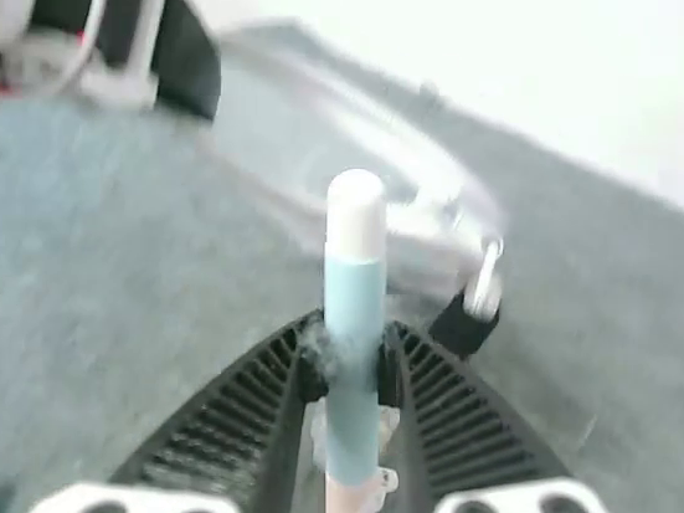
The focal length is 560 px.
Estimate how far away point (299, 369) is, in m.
0.110
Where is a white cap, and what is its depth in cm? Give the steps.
Location: (356, 193)
Edge pixels: (355, 169), (355, 258)
Apparent size = 258 - 169 = 89 px
True size ≈ 1.9 cm
Depth = focal length · true size / apparent size = 560 · 1.9 / 89 = 12.0 cm
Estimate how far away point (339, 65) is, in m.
0.558
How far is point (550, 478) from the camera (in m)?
0.081
